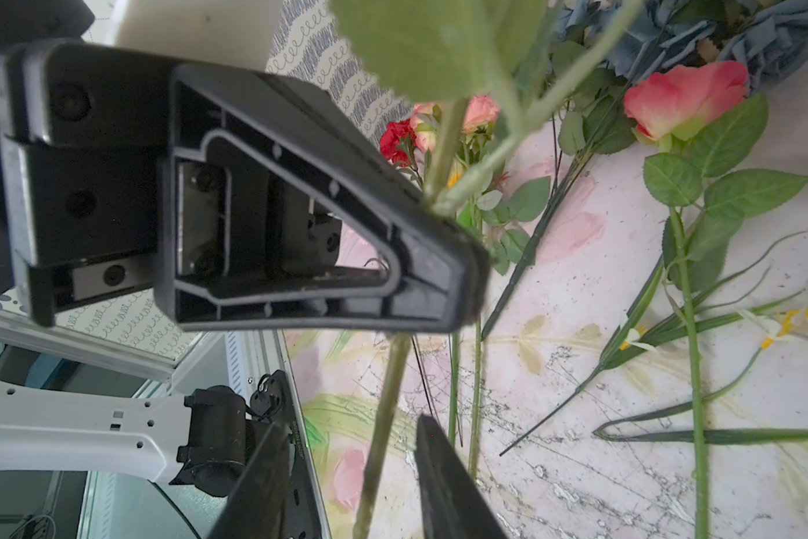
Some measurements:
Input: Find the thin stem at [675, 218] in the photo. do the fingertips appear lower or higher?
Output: lower
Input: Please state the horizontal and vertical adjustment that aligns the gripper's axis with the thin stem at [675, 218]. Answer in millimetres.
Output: right: 252 millimetres, then down: 47 millimetres
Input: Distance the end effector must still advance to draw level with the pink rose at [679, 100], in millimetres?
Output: ~250 millimetres
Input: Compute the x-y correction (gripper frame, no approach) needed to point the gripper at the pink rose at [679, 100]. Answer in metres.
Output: right: 0.257 metres, then up: 0.028 metres
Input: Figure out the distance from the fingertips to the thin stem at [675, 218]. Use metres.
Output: ~0.330 metres
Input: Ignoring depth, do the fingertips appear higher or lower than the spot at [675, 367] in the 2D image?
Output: lower
